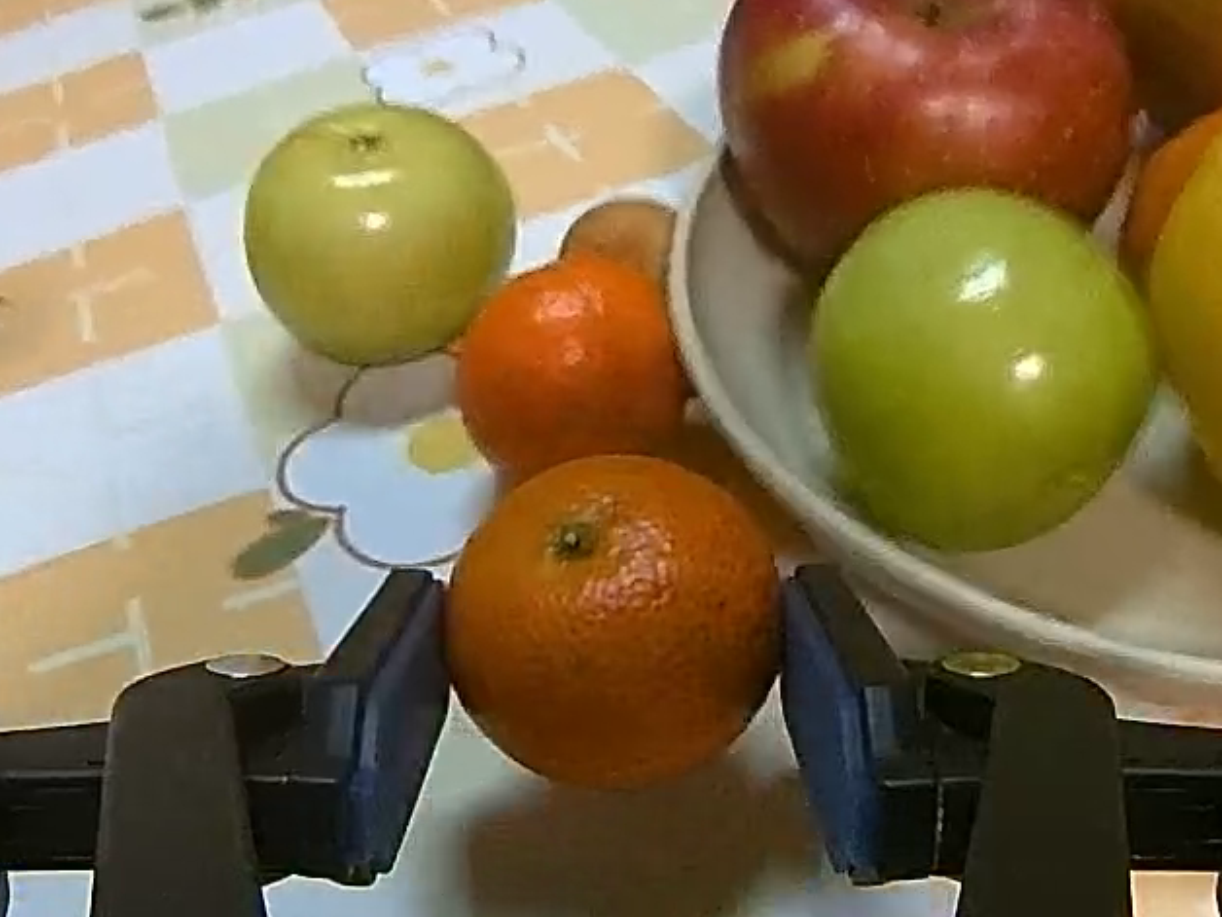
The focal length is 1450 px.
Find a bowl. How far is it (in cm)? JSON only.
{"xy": [1162, 590], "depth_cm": 19.3}
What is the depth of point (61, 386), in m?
0.289
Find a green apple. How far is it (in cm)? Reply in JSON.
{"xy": [977, 345], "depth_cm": 18.6}
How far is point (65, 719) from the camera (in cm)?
20.9
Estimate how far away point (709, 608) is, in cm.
13.0
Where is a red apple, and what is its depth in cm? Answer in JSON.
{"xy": [892, 65], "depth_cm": 22.2}
